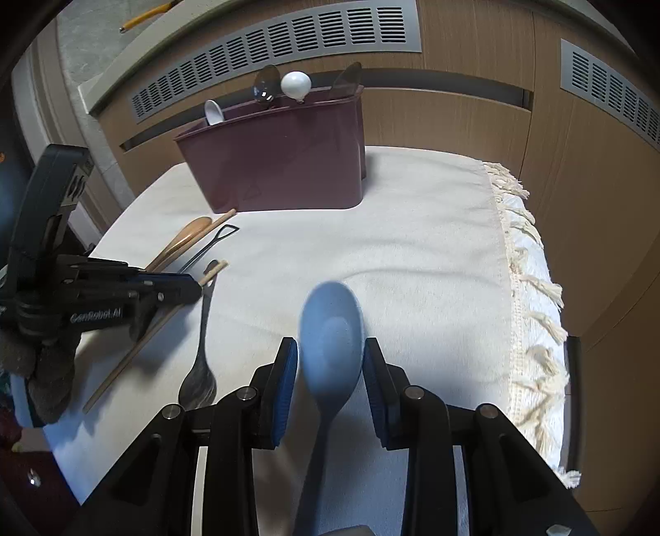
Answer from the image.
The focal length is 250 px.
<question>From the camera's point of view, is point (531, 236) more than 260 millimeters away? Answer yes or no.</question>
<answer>No</answer>
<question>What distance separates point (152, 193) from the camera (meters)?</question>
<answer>0.376 meters</answer>
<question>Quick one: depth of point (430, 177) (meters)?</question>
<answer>0.254 meters</answer>
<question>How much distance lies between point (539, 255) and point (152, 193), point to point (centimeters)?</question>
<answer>57.5 centimeters</answer>
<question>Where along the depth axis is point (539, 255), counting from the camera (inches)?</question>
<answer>6.3 inches</answer>
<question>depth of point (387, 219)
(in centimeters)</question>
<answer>21.5 centimeters</answer>
